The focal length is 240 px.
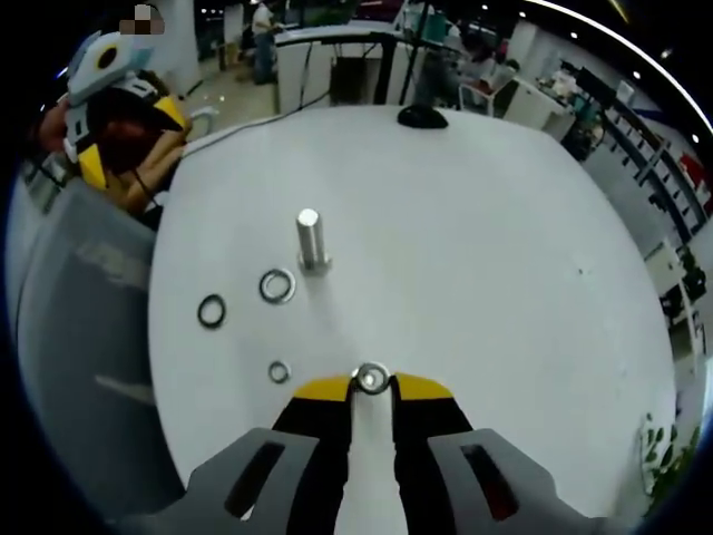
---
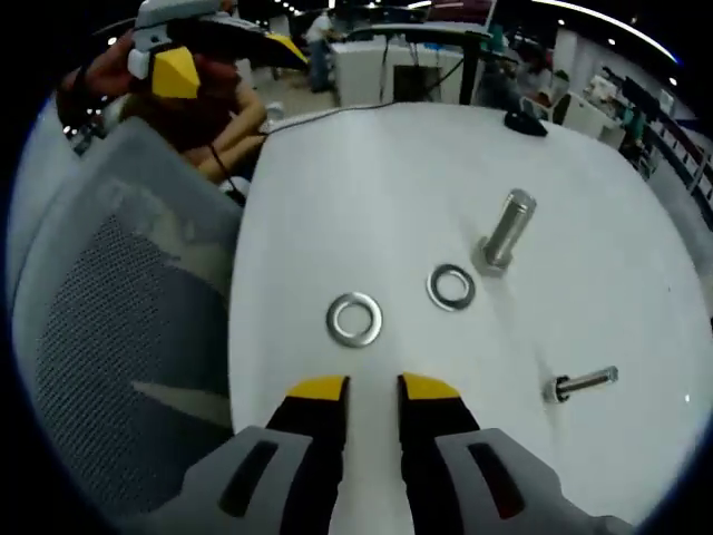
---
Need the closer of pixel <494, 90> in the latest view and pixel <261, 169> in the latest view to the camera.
Pixel <261, 169> in the latest view.
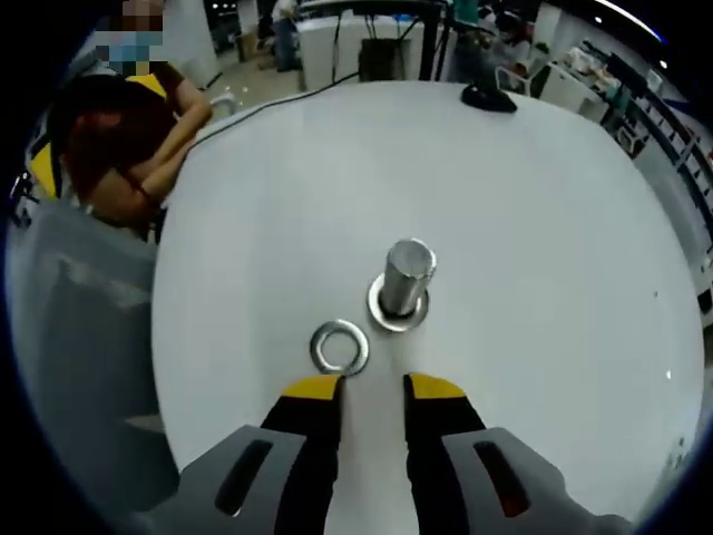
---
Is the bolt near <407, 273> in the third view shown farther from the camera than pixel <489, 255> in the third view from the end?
No.
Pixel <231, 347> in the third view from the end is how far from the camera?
17.8cm.
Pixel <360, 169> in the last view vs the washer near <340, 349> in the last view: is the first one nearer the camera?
No.
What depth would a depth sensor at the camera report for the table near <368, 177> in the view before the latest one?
22.8cm.
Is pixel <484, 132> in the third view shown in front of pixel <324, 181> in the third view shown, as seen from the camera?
No.
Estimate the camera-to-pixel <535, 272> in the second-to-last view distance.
16.1cm.
